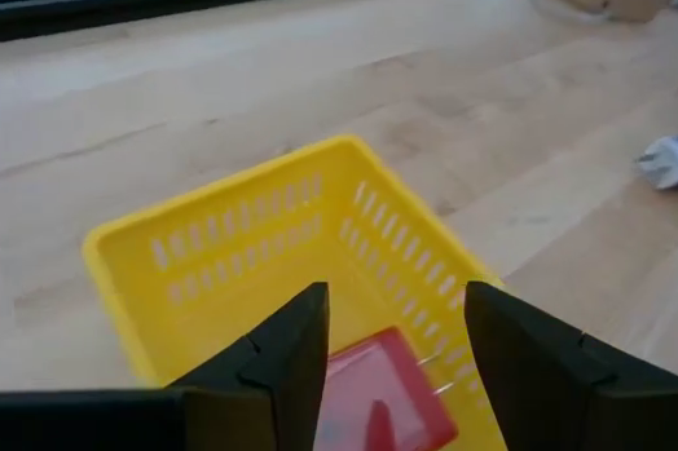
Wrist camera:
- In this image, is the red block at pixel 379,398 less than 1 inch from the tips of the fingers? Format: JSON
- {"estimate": false}
